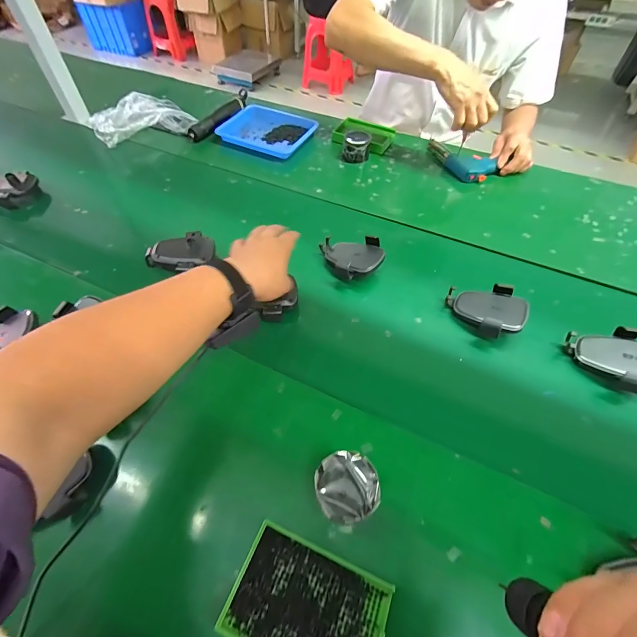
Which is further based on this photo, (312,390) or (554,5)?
(554,5)

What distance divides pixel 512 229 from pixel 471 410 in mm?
395

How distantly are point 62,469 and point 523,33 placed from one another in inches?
45.45

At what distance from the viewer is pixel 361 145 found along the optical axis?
2.522 feet

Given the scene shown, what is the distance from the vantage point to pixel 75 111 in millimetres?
922

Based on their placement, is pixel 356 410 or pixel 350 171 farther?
pixel 350 171

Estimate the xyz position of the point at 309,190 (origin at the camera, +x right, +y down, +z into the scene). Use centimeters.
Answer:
(-2.0, -28.3, 73.2)

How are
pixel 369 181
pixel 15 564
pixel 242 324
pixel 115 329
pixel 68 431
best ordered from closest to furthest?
pixel 15 564 < pixel 68 431 < pixel 115 329 < pixel 242 324 < pixel 369 181

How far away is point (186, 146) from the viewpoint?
851mm

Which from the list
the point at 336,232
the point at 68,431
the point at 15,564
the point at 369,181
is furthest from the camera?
the point at 369,181

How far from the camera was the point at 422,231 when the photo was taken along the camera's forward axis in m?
0.675

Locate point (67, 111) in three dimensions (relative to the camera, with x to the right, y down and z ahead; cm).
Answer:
(-69.5, -57.2, 91.8)

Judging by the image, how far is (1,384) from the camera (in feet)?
0.698

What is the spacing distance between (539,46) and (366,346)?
874 millimetres

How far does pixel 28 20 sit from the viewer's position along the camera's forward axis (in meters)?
0.749

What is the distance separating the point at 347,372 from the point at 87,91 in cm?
106.9

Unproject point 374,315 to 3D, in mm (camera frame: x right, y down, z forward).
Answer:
(90, -6, 535)

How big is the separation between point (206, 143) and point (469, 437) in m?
0.882

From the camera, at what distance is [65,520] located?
0.342 metres

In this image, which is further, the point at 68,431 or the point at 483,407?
the point at 483,407

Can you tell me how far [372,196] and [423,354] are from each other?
0.396 m

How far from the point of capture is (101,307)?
275 mm

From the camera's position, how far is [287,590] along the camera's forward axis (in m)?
0.310
